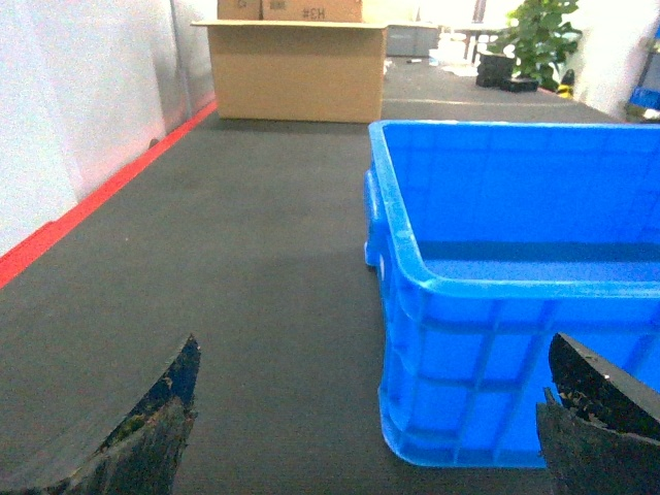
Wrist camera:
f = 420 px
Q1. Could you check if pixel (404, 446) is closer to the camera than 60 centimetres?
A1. yes

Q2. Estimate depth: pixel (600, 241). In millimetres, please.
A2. about 557 millimetres

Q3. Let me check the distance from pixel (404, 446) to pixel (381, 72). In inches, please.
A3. about 39.8 inches

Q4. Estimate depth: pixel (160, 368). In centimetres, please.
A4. about 8.8 centimetres

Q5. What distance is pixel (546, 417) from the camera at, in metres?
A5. about 0.096 metres

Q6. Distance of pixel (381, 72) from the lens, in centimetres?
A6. about 109.2 centimetres

